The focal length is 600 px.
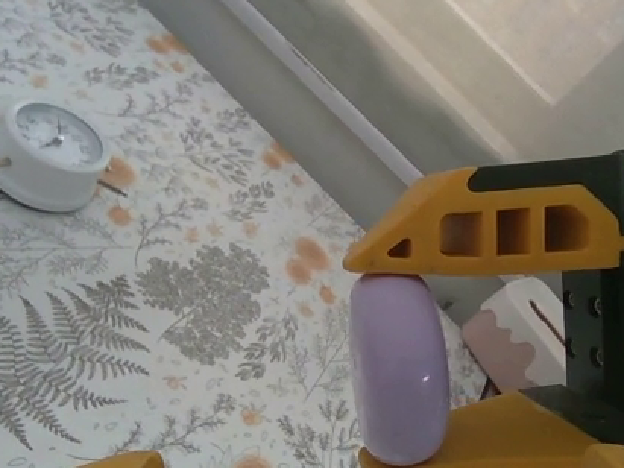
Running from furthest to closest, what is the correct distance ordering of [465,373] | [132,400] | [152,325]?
[465,373] > [152,325] > [132,400]

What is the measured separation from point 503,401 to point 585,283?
0.045 m

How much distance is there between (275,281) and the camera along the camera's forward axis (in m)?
0.594

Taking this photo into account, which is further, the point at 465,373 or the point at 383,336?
the point at 465,373

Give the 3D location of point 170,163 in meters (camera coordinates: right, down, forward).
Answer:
(-0.141, -0.071, 0.619)

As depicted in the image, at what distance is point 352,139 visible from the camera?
0.854 m

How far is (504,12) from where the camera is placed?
72.5cm

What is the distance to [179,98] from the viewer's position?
70.7 cm

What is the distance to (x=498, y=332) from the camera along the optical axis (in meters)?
0.692

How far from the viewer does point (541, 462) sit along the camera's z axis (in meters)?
0.137

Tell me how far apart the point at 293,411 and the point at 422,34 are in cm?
51.8

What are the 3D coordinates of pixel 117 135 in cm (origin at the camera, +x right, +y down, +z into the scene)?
(-18.7, -9.4, 59.8)

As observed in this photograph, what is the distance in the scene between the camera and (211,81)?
77.8cm

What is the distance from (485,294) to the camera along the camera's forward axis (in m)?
0.833

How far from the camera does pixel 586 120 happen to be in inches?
28.47

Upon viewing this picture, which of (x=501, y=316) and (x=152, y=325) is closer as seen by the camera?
(x=152, y=325)

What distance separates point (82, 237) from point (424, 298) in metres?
0.409

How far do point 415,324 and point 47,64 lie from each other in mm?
581

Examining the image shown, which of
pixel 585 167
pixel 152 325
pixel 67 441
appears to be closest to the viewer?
pixel 585 167

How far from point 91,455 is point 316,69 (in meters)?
0.614

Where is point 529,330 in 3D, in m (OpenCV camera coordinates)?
(0.250, 0.111, 0.668)

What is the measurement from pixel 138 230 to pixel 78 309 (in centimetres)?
10.6

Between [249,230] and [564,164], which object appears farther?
[249,230]
